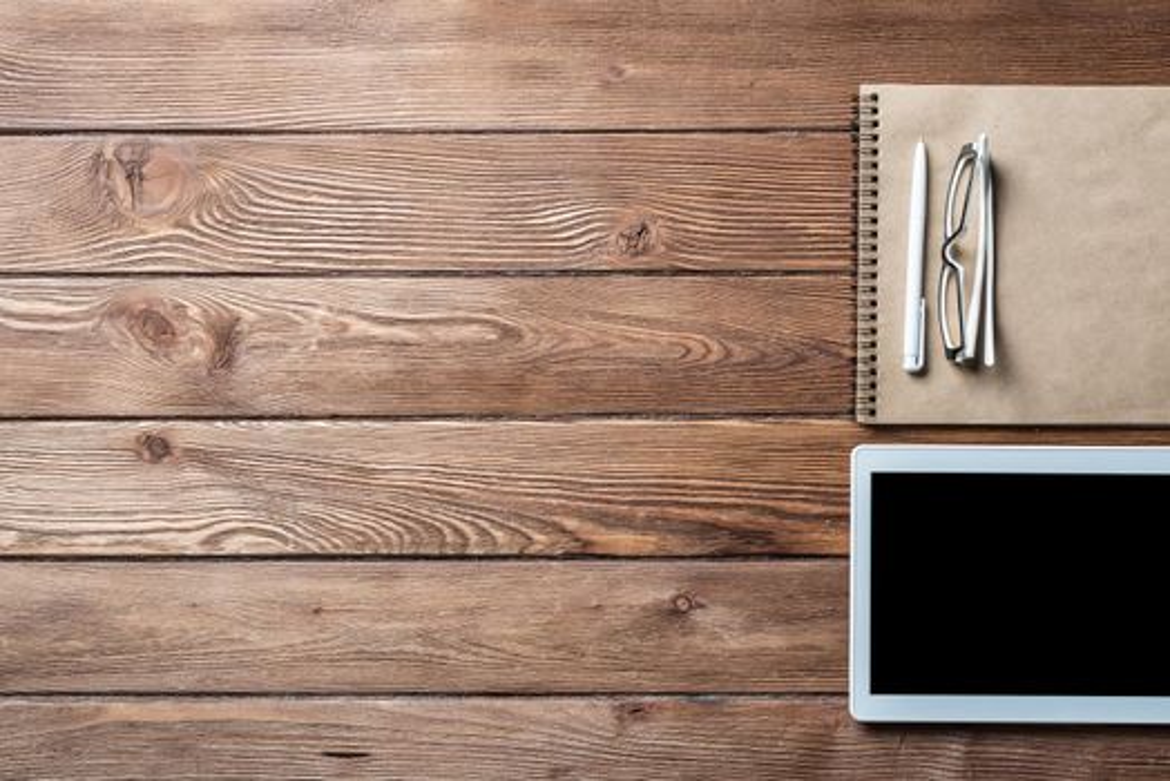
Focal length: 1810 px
1. Checking: how far is the spot at pixel (1072, 610) from the eyeglasses at (985, 259), in inches? Roughly is fine.
The 3D distance between the spot at pixel (1072, 610) and the eyeglasses at (985, 259) comes to 9 in.
2. Estimate the distance from the camera to the white pen. (Unit: inches) Roughly is fine.
Seen from the camera, the white pen lies at a depth of 44 in.
3. The eyeglasses are less than 100 in from camera, true? (yes/no)
yes
4. 30 in: is the metal spiral binding farther than that from the camera? (yes/no)
yes
5. How far do you reckon the white pen at (916, 268) is from the spot at pixel (851, 384), in inches? Roughly is fine.
The Euclidean distance from the white pen at (916, 268) to the spot at pixel (851, 384) measures 3 in.
6. Give me the range from the camera to the spot at pixel (1050, 112). (Unit: inches) Roughly is fine.
Looking through the camera, the spot at pixel (1050, 112) is about 44 in away.
7. What's the depth of the spot at pixel (1128, 74) in this frame, in inches? Roughly is fine.
Looking through the camera, the spot at pixel (1128, 74) is about 44 in away.
8. The spot at pixel (1072, 610) is how far from the camera, in inches? Roughly is fine.
The depth of the spot at pixel (1072, 610) is 43 in.
